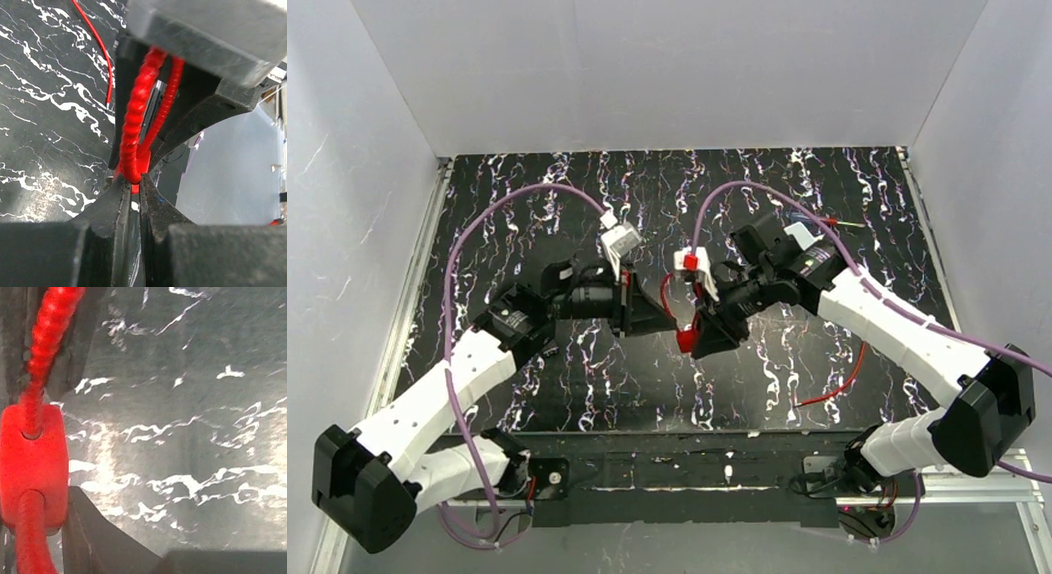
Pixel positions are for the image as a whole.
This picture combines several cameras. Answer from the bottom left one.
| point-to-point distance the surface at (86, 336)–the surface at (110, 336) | 25.7 cm |
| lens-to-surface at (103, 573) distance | 7.5 cm |
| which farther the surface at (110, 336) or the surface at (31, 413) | the surface at (110, 336) |
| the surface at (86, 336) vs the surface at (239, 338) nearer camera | the surface at (86, 336) |
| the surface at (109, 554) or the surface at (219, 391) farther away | the surface at (219, 391) |
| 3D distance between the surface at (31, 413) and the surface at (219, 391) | 23.3 cm |
